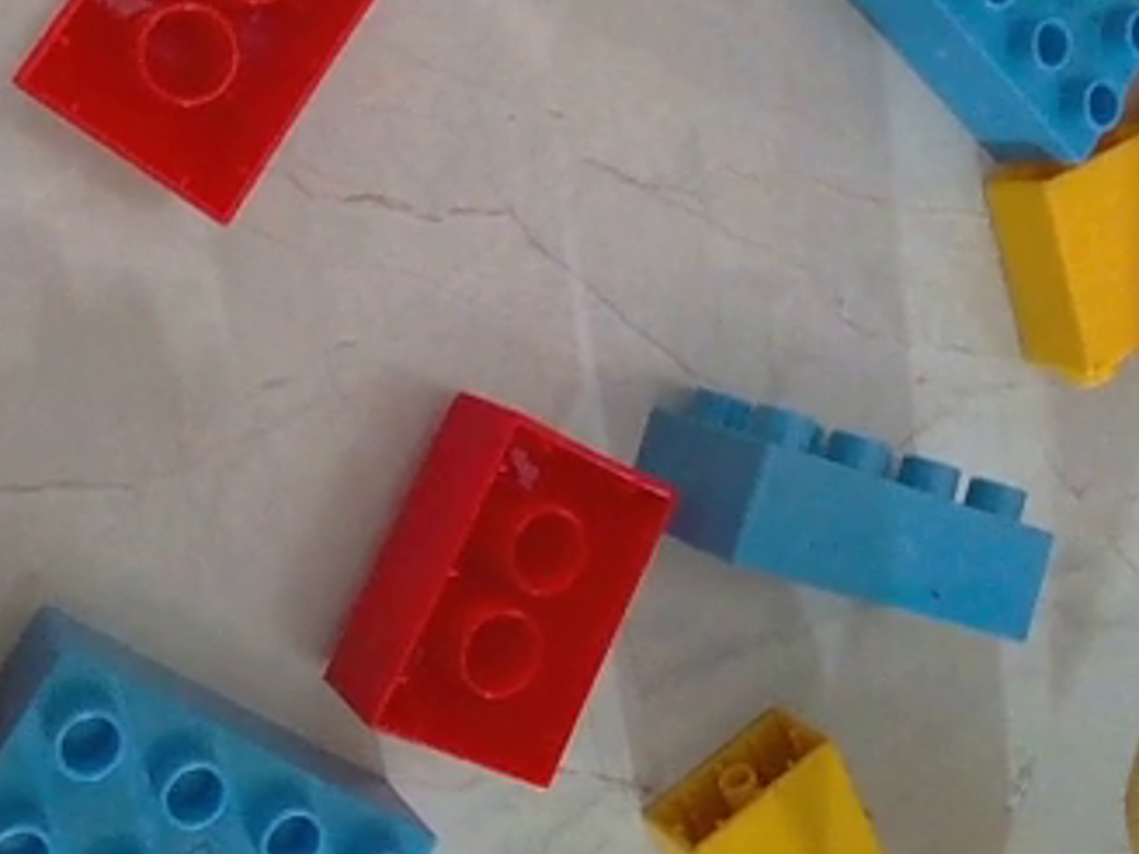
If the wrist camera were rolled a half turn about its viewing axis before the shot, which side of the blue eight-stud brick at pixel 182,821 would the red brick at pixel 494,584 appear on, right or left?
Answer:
Left
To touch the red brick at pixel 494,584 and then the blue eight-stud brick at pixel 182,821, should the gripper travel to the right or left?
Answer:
Left
